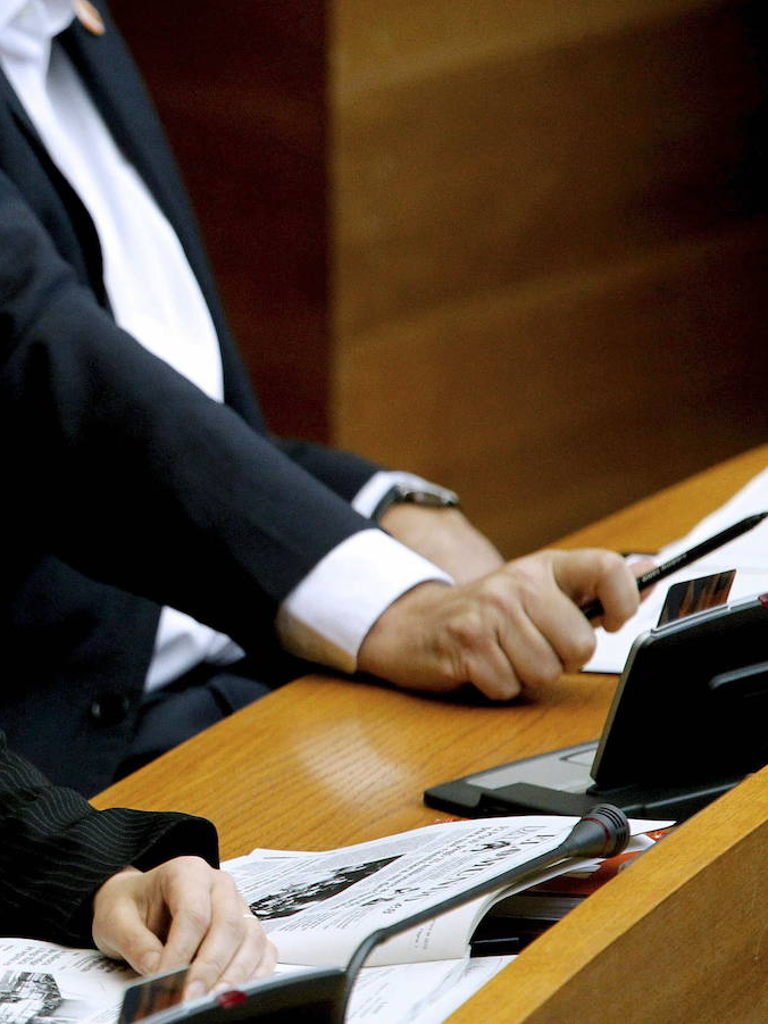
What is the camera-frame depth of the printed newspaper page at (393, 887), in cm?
537.8
